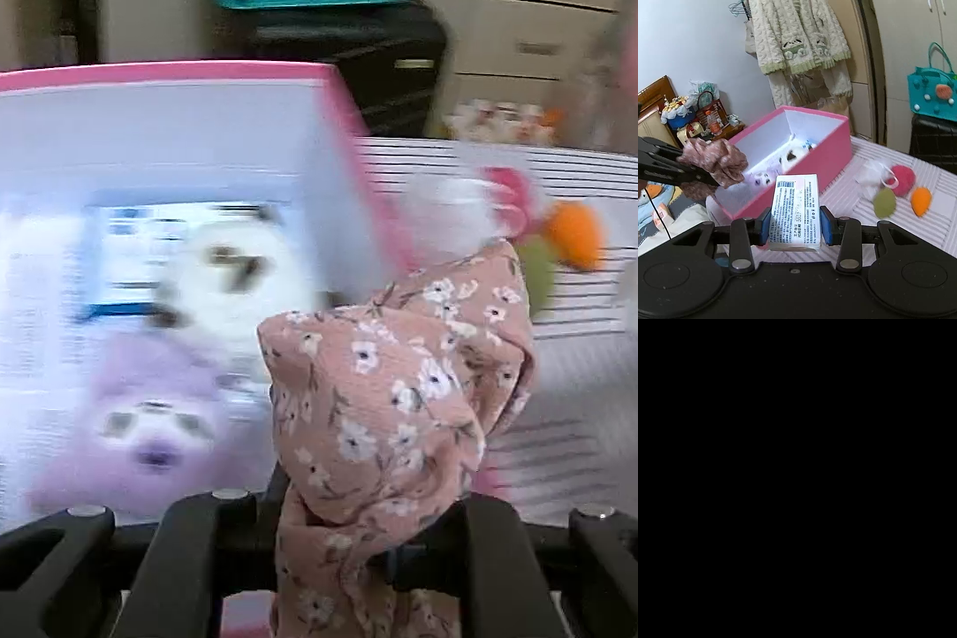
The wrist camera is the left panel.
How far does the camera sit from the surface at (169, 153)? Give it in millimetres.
It's 372 millimetres away.
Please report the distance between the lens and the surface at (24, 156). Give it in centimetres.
Estimated at 34.9 centimetres.
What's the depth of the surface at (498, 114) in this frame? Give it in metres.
I'd say 1.348 metres.
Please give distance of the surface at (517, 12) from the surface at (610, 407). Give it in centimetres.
~107.0 centimetres
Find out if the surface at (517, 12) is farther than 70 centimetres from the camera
yes
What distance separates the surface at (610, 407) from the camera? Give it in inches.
Roughly 14.4 inches from the viewpoint.
